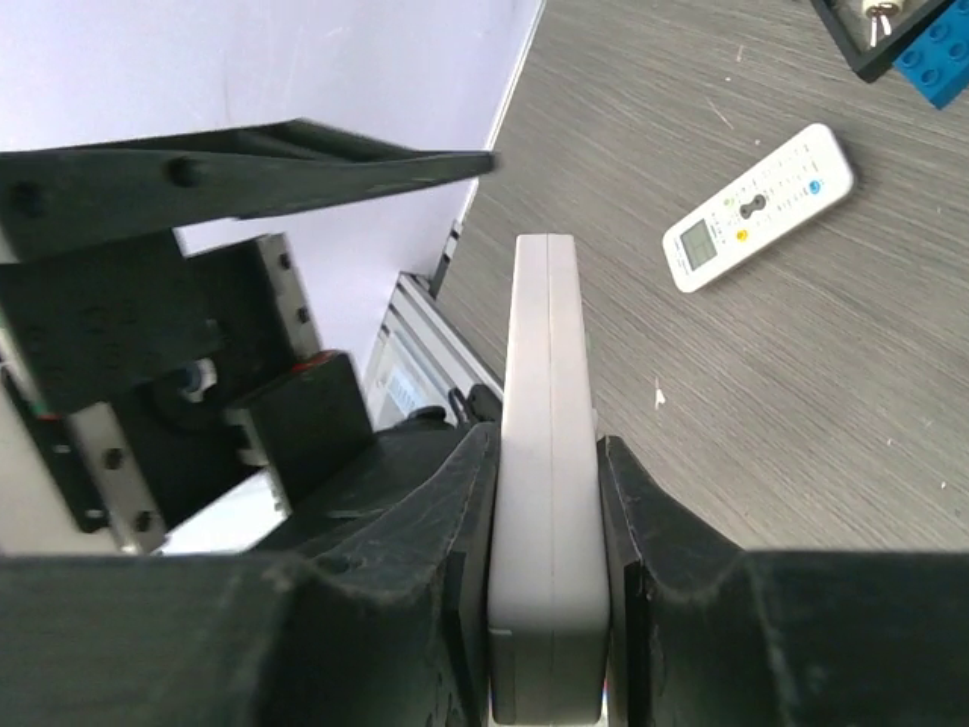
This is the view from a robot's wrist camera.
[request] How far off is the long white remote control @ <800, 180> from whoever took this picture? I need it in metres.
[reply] 0.386 m
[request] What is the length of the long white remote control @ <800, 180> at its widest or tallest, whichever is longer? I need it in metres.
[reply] 0.129 m
